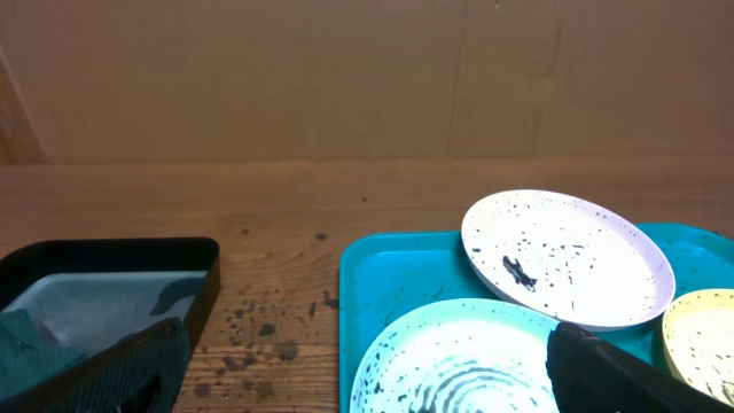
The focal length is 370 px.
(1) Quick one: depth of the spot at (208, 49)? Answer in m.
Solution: 0.535 meters
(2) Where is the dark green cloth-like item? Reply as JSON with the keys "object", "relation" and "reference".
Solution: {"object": "dark green cloth-like item", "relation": "in", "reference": "dark-rimmed grey bin"}
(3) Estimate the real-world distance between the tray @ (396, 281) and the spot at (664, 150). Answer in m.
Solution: 0.587 meters
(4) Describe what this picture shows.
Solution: Speckled dishes sit in a blue bin on a stained brown surface, with a dark-rimmed grey bin holding a dark green cloth-like item to the left and two black gripper fingers at the bottom edge.
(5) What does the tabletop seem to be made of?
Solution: Brown wood
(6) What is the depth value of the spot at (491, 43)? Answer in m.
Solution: 0.545 meters
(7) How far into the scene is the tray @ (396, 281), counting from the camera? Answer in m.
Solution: 0.354 meters
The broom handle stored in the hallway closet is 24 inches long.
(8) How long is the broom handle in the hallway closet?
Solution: 24 inches
